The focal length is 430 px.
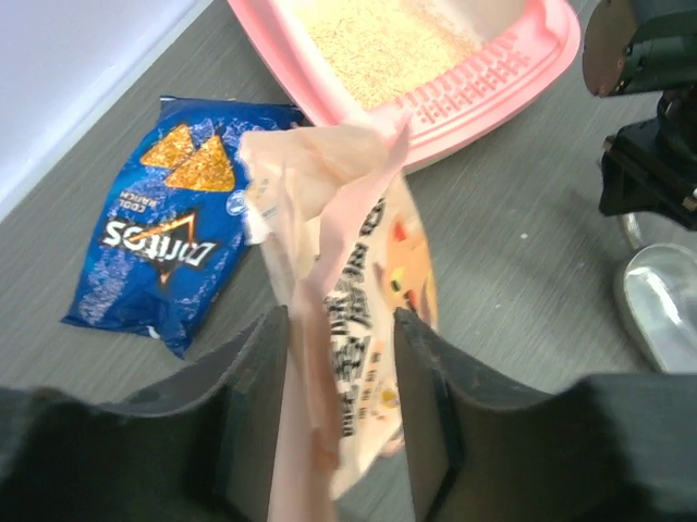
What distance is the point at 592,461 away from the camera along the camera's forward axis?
0.034m

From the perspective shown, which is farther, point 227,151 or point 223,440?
point 227,151

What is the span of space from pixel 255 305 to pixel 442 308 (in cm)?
19.5

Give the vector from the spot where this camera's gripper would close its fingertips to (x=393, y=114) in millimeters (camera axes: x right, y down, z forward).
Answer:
(44, -156, 245)

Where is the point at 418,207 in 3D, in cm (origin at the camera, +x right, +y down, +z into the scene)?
(7.5, -6.1, 46.6)

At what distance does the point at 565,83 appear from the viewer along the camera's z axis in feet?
1.609

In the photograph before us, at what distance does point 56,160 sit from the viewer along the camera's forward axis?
0.534m

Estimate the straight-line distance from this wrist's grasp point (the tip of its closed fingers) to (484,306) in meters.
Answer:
0.315

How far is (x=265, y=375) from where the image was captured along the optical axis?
10.1 centimetres

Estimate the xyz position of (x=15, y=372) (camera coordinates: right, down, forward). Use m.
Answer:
(-0.363, 0.119, 0.460)

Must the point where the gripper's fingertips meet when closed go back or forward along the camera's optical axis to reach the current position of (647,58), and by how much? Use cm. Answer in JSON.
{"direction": "forward", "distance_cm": 8.8}

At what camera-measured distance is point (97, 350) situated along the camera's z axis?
1.502 feet

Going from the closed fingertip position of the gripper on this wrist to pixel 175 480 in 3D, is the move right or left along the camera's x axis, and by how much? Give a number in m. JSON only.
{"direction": "left", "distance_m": 0.020}

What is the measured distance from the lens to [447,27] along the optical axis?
0.524m

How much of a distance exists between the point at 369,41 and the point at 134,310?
1.364 ft

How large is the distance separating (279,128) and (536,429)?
0.472m

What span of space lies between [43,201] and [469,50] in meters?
0.550

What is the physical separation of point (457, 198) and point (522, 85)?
0.126 metres

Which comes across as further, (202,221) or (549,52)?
(202,221)

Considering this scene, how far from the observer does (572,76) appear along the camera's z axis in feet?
1.614

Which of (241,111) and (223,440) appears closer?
(223,440)

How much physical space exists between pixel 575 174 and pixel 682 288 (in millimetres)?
153

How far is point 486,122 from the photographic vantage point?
1.283ft

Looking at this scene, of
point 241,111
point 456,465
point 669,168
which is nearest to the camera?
point 456,465

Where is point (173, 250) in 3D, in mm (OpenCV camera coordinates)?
(-189, -14, 458)

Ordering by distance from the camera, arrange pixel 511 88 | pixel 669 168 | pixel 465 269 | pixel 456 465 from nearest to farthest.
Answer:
1. pixel 456 465
2. pixel 669 168
3. pixel 511 88
4. pixel 465 269

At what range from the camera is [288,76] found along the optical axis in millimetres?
426
